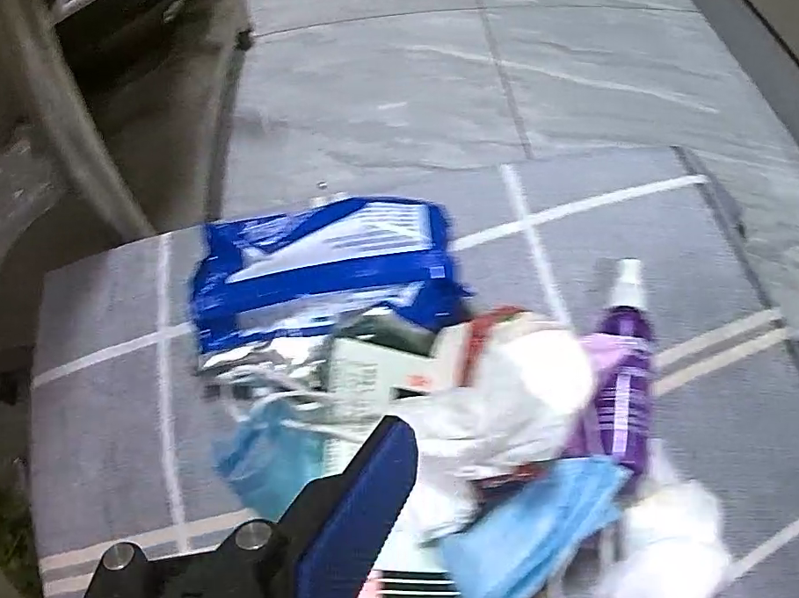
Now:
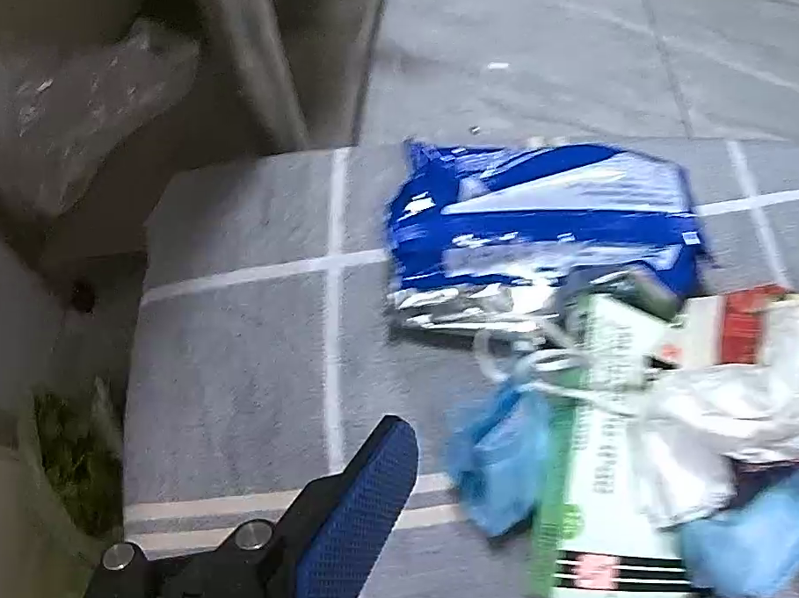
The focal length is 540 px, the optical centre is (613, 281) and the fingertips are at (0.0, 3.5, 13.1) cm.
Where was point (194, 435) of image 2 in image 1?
[79, 494]
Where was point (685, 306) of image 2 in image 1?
[438, 336]
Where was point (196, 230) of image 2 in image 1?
[65, 321]
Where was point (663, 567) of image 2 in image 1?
[427, 580]
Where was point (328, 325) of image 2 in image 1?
[162, 390]
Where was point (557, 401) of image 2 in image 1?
[314, 436]
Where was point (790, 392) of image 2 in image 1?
[490, 411]
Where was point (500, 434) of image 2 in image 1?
[243, 467]
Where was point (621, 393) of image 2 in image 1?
[365, 424]
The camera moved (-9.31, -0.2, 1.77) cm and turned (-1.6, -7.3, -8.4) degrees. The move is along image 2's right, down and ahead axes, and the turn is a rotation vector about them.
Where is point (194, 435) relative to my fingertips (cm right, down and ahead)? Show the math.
Same point in image 1: (79, 494)
Lens distortion: too large to triangulate
Estimated depth ≈ 19.3 cm
Right of the camera ≈ -20.1 cm
Down from the camera ≈ 7.4 cm
From the fingertips = (right, down, depth) - fingertips = (-20.1, 7.4, 19.3) - (0.0, 3.5, 13.1) = (-20.1, 3.9, 6.2) cm
Between the fingers? no
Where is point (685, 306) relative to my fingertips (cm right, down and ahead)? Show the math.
Same point in image 1: (438, 336)
Lens distortion: small
Corrected for the turn = (438, 336) rotated by (1.6, 7.3, 8.4) degrees = (507, 299)
Parallax in x = 507 - 685 = -178 px
Pixels from centre = 507 - 613 = -106 px
Depth = (focal length × move right - pixels from centre × move ahead) / parallax = (540 × (-9.31) - (-106) × 1.77) / (-178) = (-5027.4 - (-187.62)) / (-178) = -4839.78 / (-178) = 27.2 cm
Right of the camera = (x - centre x) × depth / focal length = (685 - 613) × 27.2 / 540 = 3.6 cm
Down from the camera = (y - centre y) × depth / focal length = (306 - 281) × 27.2 / 540 = 1.3 cm
From the fingertips = (right, down, depth) - fingertips = (3.6, 1.3, 27.2) - (0.0, 3.5, 13.1) = (3.6, -2.2, 14.1) cm
Between the fingers? no
